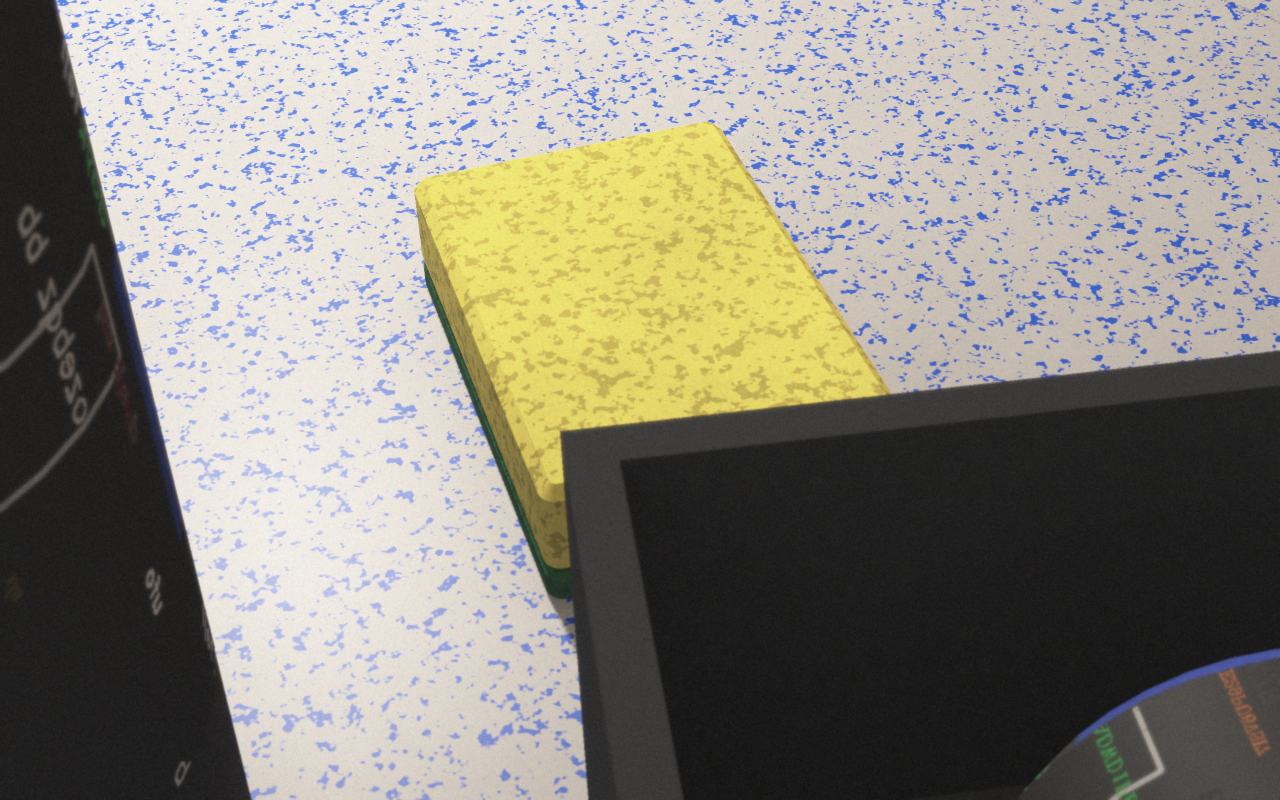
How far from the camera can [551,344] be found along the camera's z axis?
0.341 m

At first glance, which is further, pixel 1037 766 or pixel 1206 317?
pixel 1206 317

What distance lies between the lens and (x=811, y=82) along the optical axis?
449 millimetres

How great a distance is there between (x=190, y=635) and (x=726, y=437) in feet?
0.234

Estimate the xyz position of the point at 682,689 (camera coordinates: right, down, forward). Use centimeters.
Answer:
(0.6, 3.9, 27.1)

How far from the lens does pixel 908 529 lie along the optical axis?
257 millimetres

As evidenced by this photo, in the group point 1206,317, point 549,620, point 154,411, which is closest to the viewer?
point 154,411

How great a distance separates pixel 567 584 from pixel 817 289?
0.069m

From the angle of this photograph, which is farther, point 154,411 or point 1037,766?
point 1037,766

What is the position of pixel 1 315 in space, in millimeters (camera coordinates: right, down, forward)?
(-62, -8, 197)

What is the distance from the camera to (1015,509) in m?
0.258

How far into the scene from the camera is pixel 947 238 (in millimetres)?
403

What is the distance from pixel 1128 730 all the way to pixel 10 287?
0.414ft

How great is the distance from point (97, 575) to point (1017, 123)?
26.5cm

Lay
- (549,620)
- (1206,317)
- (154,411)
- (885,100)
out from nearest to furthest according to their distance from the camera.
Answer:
(154,411) → (549,620) → (1206,317) → (885,100)

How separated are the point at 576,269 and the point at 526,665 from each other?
76 millimetres

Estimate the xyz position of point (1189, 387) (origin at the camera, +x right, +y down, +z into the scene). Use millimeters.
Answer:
(68, -2, 250)

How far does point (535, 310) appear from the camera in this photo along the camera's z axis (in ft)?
1.144

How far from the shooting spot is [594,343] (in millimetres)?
341

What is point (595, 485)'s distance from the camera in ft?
0.788

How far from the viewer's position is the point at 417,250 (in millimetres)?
405

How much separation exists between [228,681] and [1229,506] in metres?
0.155
